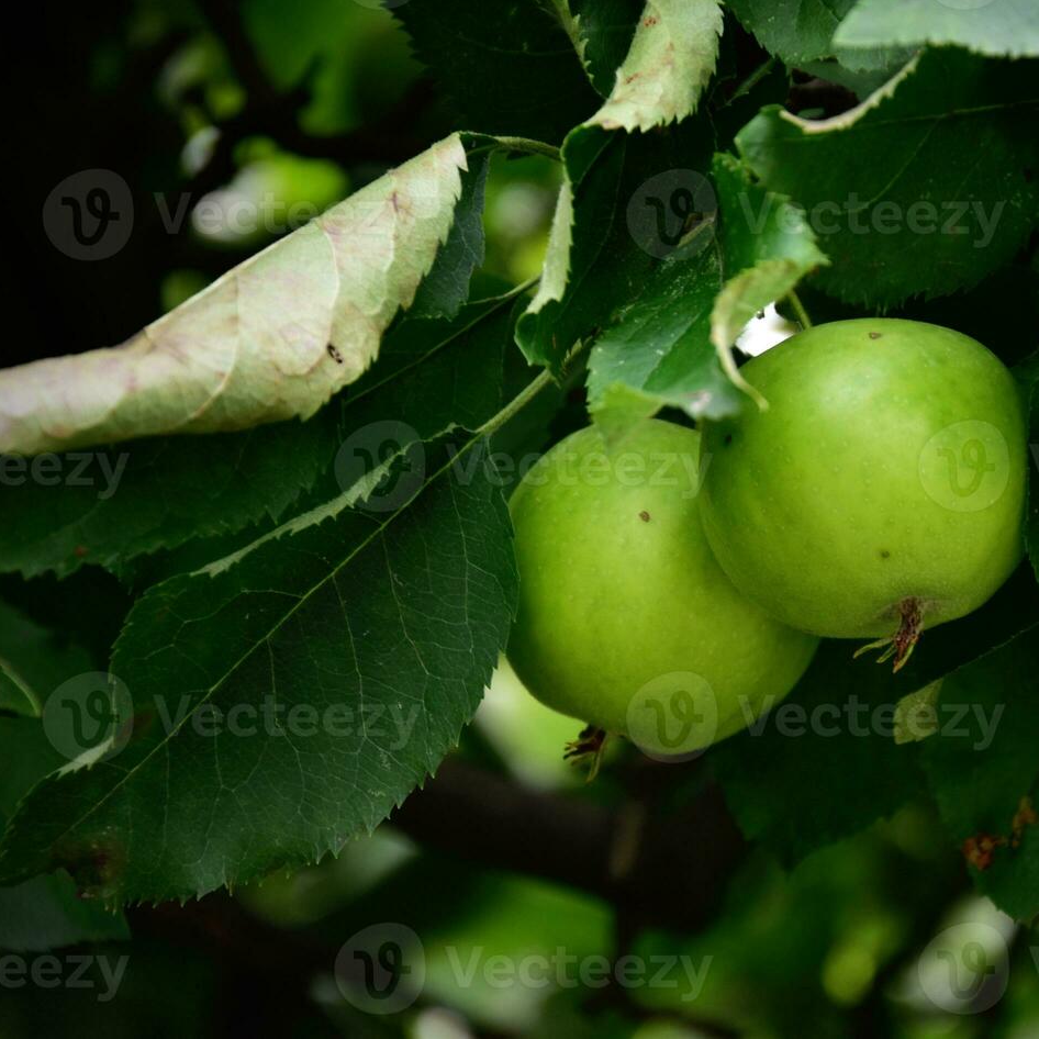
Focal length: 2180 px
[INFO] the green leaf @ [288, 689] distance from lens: 33.2 centimeters
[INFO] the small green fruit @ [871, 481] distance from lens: 30.4 centimeters
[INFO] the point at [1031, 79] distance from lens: 32.3 centimeters
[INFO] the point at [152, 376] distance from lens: 29.1 centimeters
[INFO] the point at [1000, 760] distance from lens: 38.7 centimeters
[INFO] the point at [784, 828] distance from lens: 42.5 centimeters
